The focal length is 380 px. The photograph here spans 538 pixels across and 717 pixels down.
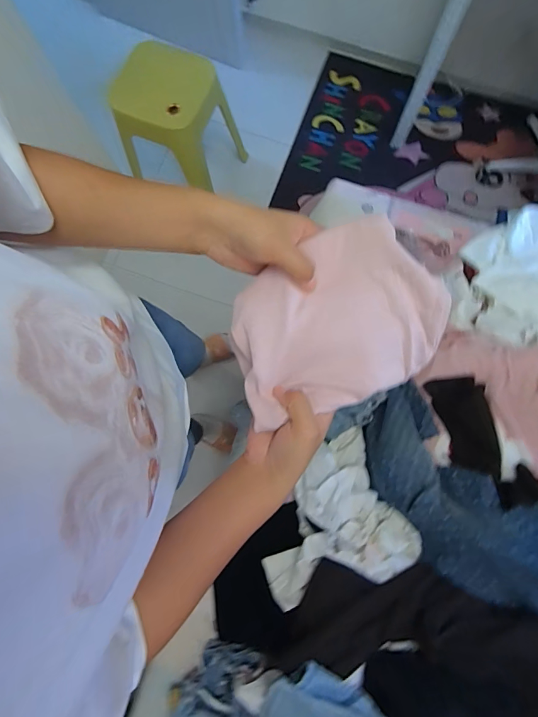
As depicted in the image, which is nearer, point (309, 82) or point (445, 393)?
point (445, 393)

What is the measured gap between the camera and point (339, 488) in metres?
0.847

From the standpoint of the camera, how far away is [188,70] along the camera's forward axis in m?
1.220

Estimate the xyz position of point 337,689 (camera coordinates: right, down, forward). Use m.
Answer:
(0.130, 0.616, 0.722)

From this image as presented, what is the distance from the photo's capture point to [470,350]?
2.520 feet

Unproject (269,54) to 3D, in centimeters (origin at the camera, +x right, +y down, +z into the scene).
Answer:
(0.6, -158.3, 189.0)

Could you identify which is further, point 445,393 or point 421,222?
point 421,222

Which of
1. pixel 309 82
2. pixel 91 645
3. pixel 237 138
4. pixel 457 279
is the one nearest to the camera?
pixel 91 645

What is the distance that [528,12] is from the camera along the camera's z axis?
1.395 meters

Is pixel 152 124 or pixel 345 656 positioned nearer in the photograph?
pixel 345 656

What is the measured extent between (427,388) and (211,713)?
2.708ft

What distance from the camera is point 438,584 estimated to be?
72.9 centimetres

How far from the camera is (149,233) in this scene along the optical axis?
14.68 inches

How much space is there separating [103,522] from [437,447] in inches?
28.55

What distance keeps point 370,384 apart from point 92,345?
25.4cm

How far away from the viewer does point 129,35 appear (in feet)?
6.641

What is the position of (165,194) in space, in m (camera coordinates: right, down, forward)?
(-0.097, -0.157, 0.354)

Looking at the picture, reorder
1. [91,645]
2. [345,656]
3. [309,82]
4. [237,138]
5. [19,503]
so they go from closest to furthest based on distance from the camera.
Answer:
[19,503] < [91,645] < [345,656] < [237,138] < [309,82]

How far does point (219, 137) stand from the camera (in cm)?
183.5

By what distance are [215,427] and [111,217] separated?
1255 mm

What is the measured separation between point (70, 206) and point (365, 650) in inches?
33.86

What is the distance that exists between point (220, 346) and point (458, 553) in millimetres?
1025

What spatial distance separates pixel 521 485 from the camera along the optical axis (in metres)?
0.742
